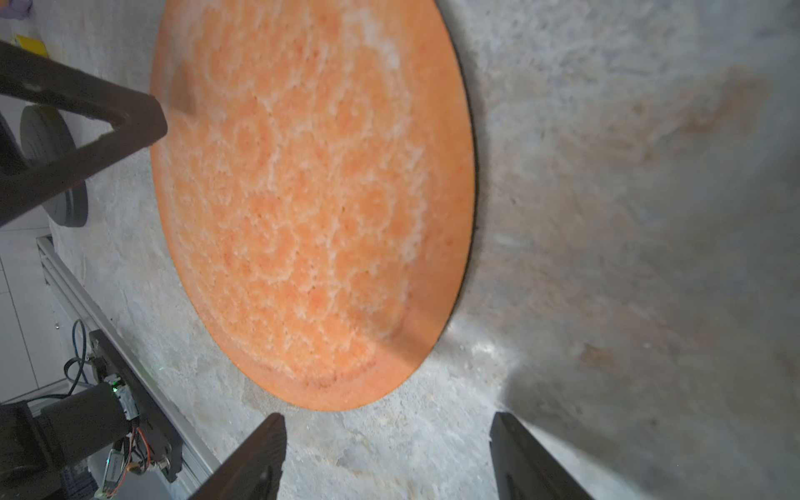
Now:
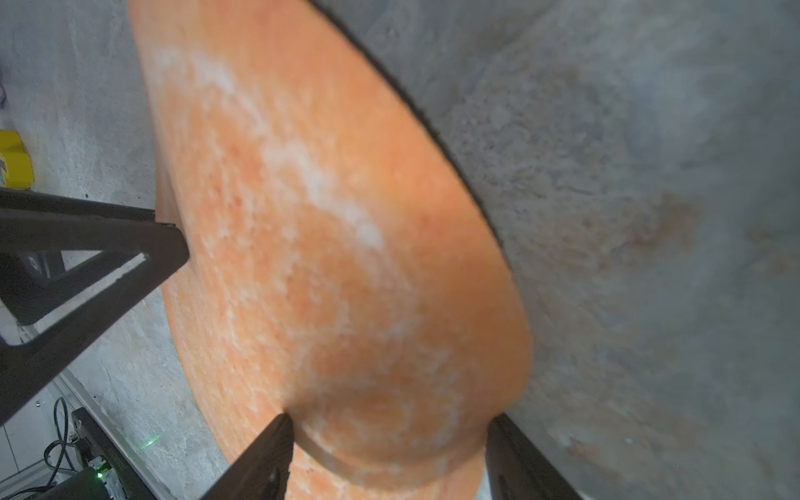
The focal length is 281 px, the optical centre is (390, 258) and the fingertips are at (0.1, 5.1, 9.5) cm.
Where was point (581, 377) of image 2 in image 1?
[606, 280]
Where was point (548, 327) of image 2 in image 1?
[580, 227]
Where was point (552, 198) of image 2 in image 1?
[603, 82]
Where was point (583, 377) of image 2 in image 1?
[608, 280]
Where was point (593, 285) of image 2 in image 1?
[634, 178]
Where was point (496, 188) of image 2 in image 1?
[543, 74]
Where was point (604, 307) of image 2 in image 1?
[642, 203]
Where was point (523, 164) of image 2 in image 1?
[577, 44]
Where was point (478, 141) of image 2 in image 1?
[530, 21]
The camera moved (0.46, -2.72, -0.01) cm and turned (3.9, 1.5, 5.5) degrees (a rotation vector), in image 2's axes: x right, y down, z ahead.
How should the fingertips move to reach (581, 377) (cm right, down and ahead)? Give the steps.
Match in image 1: (606, 280)
Lens distortion: small
Without the rotation = (606, 280) rotated by (-3.9, -1.5, -5.5) degrees = (598, 278)
Disparity in y = 278 - 377 = -99 px
Pixels from centre = 278 - 258 = 20 px
Depth = (focal length · move down - pixels from centre · move ahead) / disparity = (281 · (-2.72) - 20 · (-0.01)) / (-99) = (-764.32 - (-0.2)) / (-99) = -764.12 / (-99) = 7.7 cm
Right of the camera ≈ 5.3 cm
Down from the camera ≈ 3.0 cm
Offset = (right, down, depth) - fingertips = (5.3, 3.0, 7.7) - (0.1, 5.1, 9.5) = (5.2, -2.1, -1.8) cm
Between the fingers? no
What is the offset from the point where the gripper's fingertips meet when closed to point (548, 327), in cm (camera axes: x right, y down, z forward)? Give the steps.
Match in image 1: (580, 227)
Lens distortion: small
Without the rotation = (580, 227) rotated by (-3.9, -1.5, -5.5) degrees = (565, 229)
Disparity in y = 229 - 327 = -98 px
Pixels from centre = 229 - 258 = -29 px
Depth = (focal length · move down - pixels from centre · move ahead) / disparity = (281 · (-2.72) - (-29) · (-0.01)) / (-98) = (-764.32 - 0.29) / (-98) = -764.61 / (-98) = 7.8 cm
Right of the camera = (x - centre x) · depth / focal length = (548 - 390) · 7.8 / 281 = 4.4 cm
Down from the camera = (y - centre y) · depth / focal length = (327 - 258) · 7.8 / 281 = 1.9 cm
Offset = (right, down, depth) - fingertips = (4.4, 1.9, 7.8) - (0.1, 5.1, 9.5) = (4.3, -3.2, -1.7) cm
Between the fingers? no
